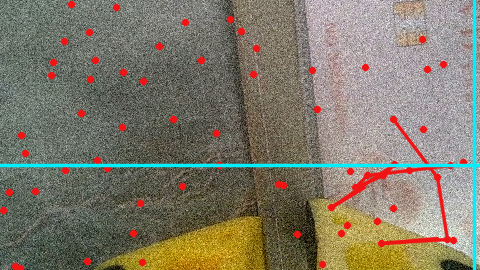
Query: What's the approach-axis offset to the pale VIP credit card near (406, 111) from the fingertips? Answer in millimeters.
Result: 16
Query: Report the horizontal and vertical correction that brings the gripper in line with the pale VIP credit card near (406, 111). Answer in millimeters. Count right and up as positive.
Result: 32, 22
